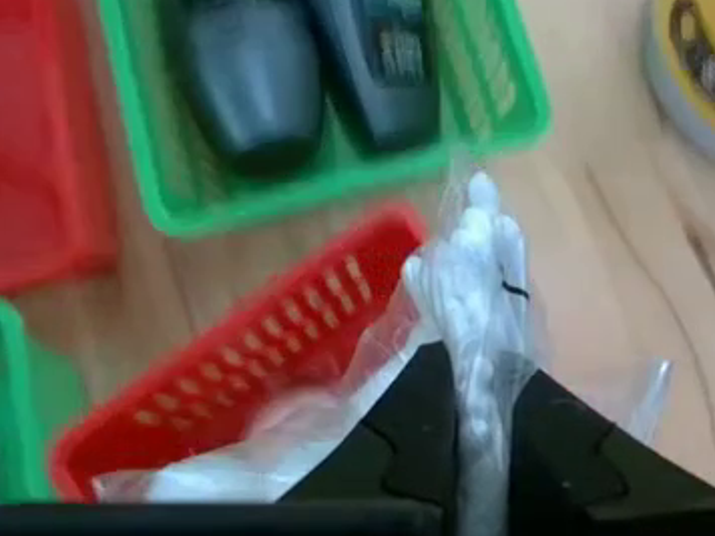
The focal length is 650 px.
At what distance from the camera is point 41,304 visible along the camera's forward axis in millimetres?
233

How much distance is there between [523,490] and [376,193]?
0.550 ft

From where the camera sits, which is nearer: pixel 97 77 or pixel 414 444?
pixel 414 444

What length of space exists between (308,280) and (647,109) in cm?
15.1

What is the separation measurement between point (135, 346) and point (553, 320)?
0.475 ft

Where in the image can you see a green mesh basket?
(507, 77)

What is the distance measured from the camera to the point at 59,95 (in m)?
0.18

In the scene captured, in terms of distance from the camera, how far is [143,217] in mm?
236

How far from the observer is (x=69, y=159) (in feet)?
0.59

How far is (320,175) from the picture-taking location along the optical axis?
0.22 m

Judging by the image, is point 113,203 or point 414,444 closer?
point 414,444

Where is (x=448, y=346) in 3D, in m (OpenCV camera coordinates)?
(0.014, 0.012, 0.100)

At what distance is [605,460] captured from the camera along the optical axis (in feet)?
0.21

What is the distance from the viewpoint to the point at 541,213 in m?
0.23

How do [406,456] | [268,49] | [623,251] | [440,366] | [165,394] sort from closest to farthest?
[406,456] < [440,366] < [165,394] < [268,49] < [623,251]

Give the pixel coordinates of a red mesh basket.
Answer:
[268,346]

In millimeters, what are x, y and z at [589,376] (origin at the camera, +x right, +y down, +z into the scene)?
(81, 38, 222)

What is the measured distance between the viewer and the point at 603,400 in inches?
8.52

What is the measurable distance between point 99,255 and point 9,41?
9.8 cm

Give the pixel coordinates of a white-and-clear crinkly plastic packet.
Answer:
(456, 324)
